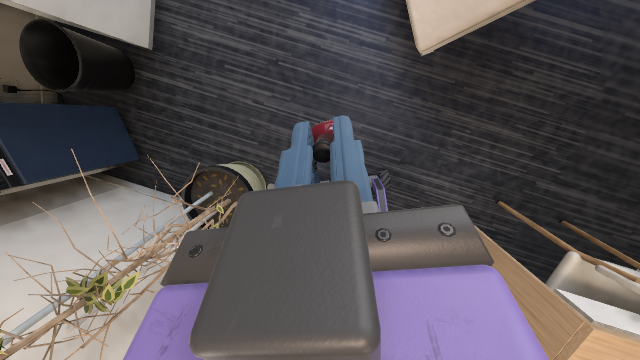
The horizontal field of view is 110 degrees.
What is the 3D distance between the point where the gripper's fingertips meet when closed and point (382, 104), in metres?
1.094

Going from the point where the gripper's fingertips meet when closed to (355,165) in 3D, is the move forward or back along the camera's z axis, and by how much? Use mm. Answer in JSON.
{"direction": "back", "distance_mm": 48}

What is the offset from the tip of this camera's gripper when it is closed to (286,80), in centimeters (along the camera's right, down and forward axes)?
(-17.3, -47.4, 100.4)

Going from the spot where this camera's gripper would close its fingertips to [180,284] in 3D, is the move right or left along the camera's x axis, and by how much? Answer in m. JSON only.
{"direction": "left", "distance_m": 0.045}

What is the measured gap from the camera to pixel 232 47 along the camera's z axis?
1.143 metres

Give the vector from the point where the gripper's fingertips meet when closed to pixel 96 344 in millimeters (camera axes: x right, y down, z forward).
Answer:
(-606, 473, 463)

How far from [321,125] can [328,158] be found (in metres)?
0.045

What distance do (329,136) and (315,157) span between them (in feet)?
0.080

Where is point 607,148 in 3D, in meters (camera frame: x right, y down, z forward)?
(1.380, -0.151, 1.100)

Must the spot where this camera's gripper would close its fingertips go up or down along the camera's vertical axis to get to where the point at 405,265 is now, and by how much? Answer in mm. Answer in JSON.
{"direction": "down", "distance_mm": 52}

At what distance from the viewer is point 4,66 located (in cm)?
108.0

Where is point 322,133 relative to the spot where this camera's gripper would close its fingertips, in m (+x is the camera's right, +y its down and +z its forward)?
(-0.001, -0.004, 0.010)

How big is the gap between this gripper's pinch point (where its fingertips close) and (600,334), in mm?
850

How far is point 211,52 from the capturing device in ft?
3.801

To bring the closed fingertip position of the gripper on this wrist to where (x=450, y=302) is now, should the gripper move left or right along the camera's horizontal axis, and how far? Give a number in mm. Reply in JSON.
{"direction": "right", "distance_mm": 26}

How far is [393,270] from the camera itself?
0.061 metres

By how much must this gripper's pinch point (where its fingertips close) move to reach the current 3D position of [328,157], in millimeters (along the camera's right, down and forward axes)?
(2, 16, -22)

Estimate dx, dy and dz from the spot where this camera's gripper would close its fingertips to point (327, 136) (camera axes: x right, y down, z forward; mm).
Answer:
(2, 1, -8)

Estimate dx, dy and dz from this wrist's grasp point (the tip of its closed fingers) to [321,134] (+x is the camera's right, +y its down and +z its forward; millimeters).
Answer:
(-2, -4, 10)
